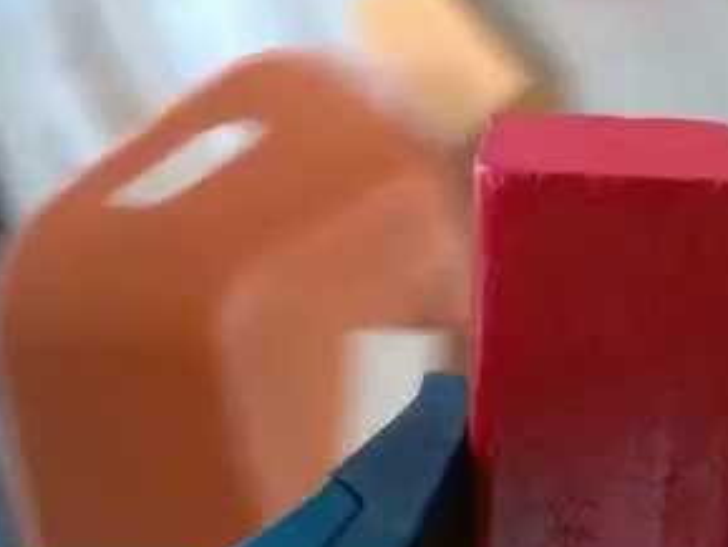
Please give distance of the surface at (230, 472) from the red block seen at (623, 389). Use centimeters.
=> Approximately 23.7 cm.
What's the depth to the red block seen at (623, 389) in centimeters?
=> Roughly 7.4 cm.
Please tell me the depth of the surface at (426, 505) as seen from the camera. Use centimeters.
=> Around 6.9 cm.
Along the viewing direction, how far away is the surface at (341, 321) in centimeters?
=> I'd say 28.0 cm.
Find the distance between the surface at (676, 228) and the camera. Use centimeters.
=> The camera is 6.8 cm from the surface at (676, 228).
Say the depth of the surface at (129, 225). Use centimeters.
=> 28.2 cm from the camera.
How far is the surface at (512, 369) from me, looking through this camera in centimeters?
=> Somewhere near 7.5 cm.
